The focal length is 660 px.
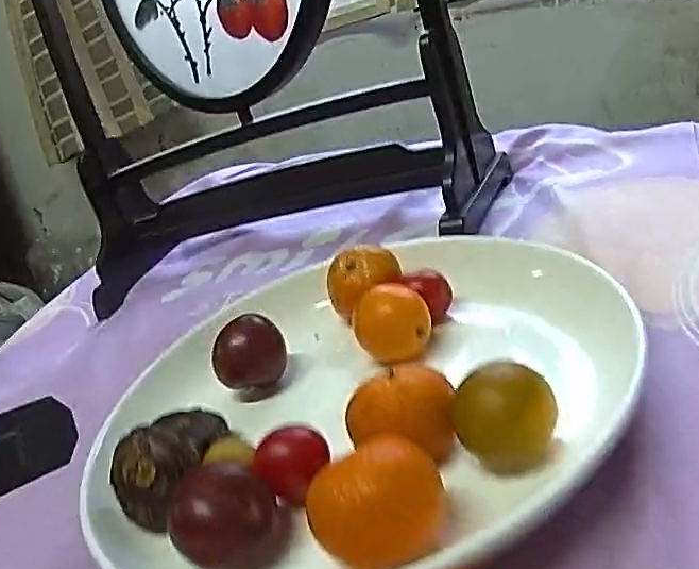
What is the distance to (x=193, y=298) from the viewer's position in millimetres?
499

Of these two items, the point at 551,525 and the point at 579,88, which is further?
the point at 579,88

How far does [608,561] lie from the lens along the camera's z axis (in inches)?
7.28

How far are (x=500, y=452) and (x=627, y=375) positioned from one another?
5.4 cm

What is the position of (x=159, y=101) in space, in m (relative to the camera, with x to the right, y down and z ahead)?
(-0.375, -0.369, 1.214)

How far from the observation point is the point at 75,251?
158.6cm

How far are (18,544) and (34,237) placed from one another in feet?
4.980

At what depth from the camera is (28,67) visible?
1.188 meters

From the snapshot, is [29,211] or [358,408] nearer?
[358,408]

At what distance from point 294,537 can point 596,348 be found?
5.81 inches

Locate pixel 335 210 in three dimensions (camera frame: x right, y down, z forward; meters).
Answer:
(-0.014, -0.065, 0.566)

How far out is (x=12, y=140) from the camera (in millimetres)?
1532

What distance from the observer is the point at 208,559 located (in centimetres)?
21.4

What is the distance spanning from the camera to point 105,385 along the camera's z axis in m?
0.431

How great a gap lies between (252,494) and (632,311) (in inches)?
6.50

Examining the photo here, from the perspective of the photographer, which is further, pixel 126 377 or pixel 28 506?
pixel 126 377

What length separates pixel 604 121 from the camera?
39.85 inches
